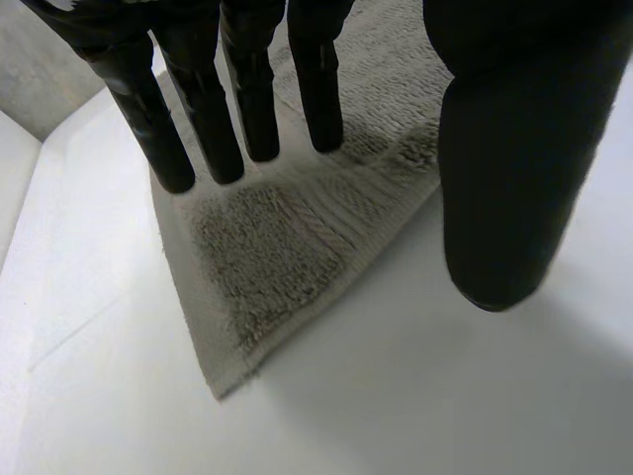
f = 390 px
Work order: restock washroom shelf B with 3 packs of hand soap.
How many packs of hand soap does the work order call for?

3 packs

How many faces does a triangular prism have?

A triangular prism has five faces.

What is the depth value of the spot at pixel 521,358? Round it.

approx. 10 centimeters

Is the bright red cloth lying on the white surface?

The cloth is there, but it's greyish-brown.

Which is nearer to us in this shot, the towel at pixel 268,248 or the spot at pixel 426,392?

the spot at pixel 426,392

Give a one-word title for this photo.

Towel

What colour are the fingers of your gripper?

My gripper's fingers are black.

